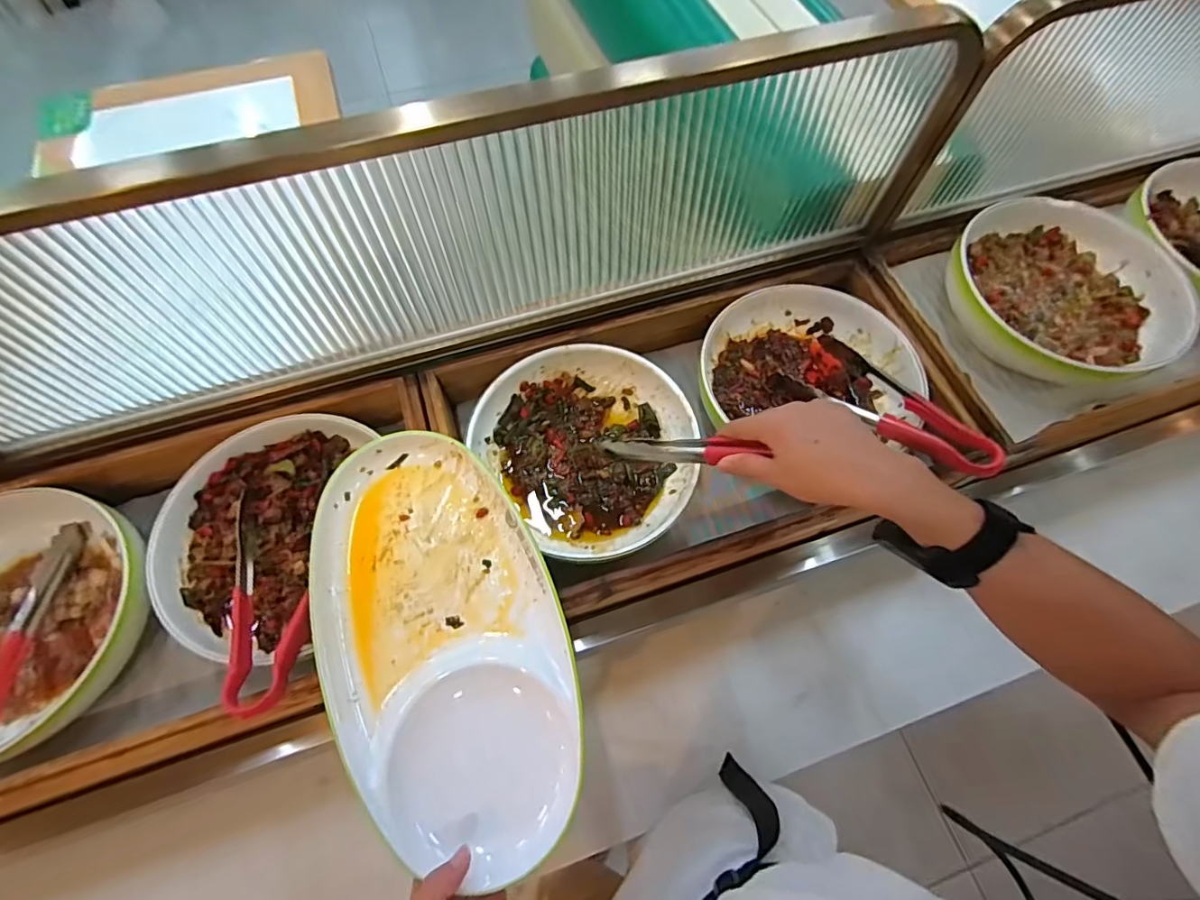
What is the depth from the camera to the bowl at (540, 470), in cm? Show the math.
Edge pixels: (465, 435), (700, 435)
Real size across the line of sight ~ 25.7 cm
Size in the image = 700 - 465 = 235 px
Focal length ~ 520 px
Depth = focal length * real size / size in the image = 520 * 25.7 / 235 = 56.9 cm
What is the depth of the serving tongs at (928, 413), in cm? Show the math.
Edge pixels: (816, 340), (1006, 464)
Real size across the line of sight ~ 25.0 cm
Size in the image = sqrt((1006 - 816)**2 + (464 - 340)**2) = 227 px
Depth = focal length * real size / size in the image = 520 * 25.0 / 227 = 57.3 cm
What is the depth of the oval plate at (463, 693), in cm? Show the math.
Edge pixels: (381, 436), (509, 886)
Real size across the line of sight ~ 40.0 cm
Size in the image = sqrt((509 - 381)**2 + (886 - 436)**2) = 468 px
Depth = focal length * real size / size in the image = 520 * 40.0 / 468 = 44.4 cm
